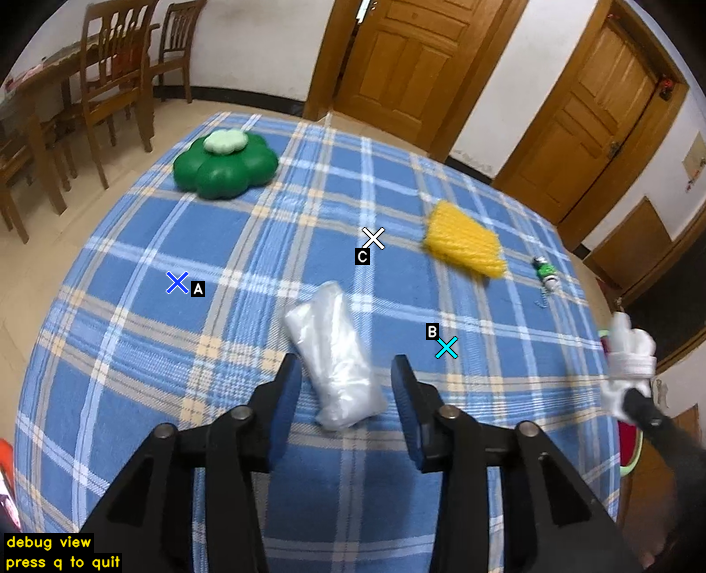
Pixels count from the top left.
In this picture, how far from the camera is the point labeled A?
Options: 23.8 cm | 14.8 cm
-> 14.8 cm
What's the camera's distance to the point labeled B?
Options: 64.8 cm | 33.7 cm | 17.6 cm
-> 17.6 cm
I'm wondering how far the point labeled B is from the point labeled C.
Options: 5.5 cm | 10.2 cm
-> 10.2 cm
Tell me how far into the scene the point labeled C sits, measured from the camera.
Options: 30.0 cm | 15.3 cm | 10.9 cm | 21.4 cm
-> 21.4 cm
